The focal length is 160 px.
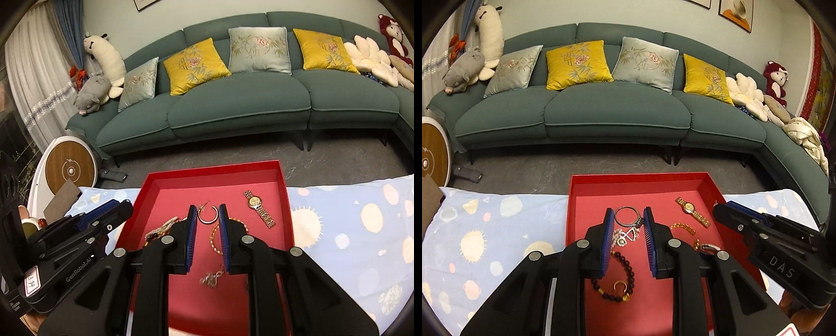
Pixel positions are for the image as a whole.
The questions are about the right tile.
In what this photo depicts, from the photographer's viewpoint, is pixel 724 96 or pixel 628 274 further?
pixel 724 96

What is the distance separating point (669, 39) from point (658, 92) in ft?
2.23

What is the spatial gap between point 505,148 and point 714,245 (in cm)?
133.4

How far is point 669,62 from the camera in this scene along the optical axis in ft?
2.91

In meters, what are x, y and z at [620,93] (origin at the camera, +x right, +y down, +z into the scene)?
(-0.046, -0.407, 0.743)

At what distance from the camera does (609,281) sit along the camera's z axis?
0.17 metres

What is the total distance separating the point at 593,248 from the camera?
0.08 metres

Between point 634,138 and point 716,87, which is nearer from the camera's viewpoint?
point 634,138

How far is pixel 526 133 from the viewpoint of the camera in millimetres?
632

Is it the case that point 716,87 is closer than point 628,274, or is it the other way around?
point 628,274

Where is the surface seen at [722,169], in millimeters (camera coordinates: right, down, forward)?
(685, -36, 1046)

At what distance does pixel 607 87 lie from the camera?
79.1 cm

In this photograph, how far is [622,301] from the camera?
0.15 metres

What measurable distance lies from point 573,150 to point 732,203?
3.253ft

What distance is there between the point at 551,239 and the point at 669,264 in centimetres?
19.2

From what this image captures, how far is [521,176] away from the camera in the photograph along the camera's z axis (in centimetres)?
77.1

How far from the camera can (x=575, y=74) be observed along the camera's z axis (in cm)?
79.3

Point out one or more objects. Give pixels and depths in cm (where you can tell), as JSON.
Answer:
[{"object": "red tray", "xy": [639, 176], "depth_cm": 25.3}, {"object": "light blue cloth", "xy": [486, 232]}, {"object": "dark bead bracelet", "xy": [632, 280]}, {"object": "green sofa", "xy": [603, 113], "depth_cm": 65.2}, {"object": "silver ring", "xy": [627, 215]}]
